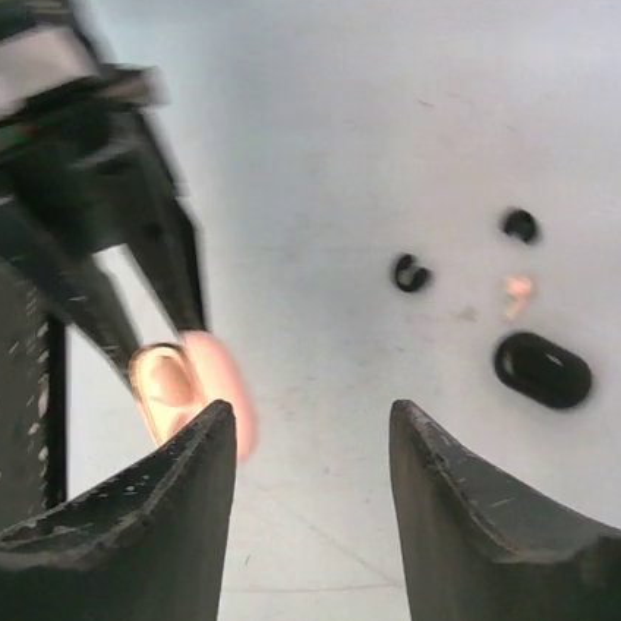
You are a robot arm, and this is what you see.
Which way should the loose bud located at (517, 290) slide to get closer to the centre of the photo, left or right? left
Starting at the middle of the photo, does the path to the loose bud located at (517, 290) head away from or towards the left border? away from
